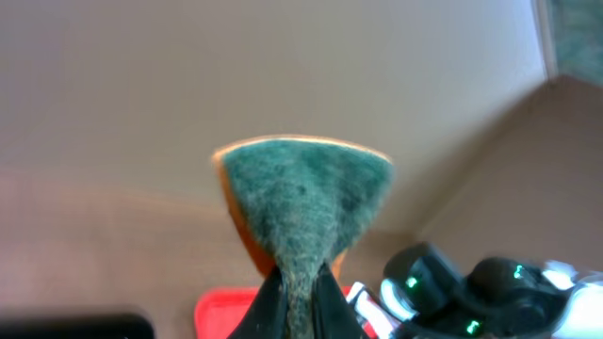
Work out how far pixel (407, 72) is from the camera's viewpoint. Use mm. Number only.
656

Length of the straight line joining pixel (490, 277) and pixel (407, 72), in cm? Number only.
45.9

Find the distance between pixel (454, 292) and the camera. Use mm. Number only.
337

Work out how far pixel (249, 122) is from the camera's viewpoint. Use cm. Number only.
53.7

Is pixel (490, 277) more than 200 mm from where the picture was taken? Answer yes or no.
yes

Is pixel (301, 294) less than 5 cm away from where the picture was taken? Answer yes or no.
no

